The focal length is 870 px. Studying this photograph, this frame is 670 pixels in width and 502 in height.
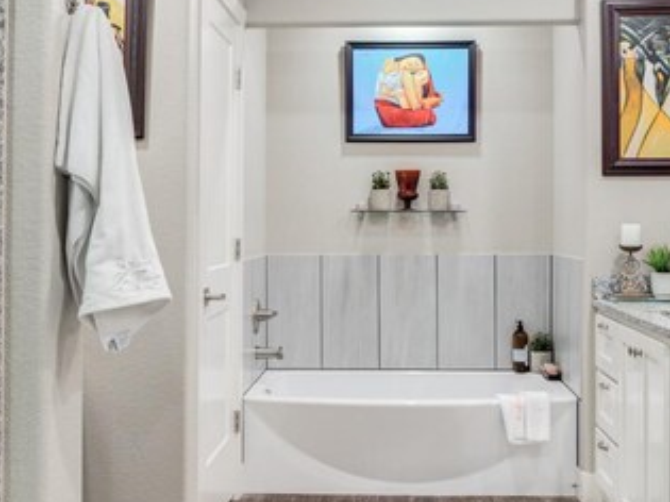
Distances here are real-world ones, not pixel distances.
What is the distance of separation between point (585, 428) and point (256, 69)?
97.2 inches

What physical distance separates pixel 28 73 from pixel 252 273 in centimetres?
286

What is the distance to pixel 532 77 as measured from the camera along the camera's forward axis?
4798 millimetres

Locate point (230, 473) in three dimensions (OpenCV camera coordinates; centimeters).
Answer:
(-45, 97, 392)

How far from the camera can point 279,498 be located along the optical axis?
4051 mm

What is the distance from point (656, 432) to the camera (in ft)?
9.41

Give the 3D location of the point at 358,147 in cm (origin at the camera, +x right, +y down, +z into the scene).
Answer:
(14, -59, 493)

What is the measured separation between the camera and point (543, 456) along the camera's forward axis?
3962 millimetres

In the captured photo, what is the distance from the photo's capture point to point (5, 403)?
1.69 m

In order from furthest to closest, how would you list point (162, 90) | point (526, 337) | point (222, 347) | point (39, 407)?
point (526, 337) → point (222, 347) → point (162, 90) → point (39, 407)

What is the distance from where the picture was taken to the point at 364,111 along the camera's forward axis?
489 cm

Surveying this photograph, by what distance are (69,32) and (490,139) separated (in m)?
3.38

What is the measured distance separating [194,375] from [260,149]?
75.7 inches

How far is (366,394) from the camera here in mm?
4670

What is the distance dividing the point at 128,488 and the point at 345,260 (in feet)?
6.88

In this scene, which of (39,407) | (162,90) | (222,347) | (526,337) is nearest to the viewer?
(39,407)

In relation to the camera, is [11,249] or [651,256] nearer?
[11,249]

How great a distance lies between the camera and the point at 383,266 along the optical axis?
16.2 ft

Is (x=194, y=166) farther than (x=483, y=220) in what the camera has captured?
No

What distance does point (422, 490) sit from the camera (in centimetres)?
401

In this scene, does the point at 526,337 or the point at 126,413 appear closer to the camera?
the point at 126,413

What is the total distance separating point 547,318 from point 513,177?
0.81 metres

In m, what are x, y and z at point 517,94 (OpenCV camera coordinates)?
(1.04, -0.89, 4.81)
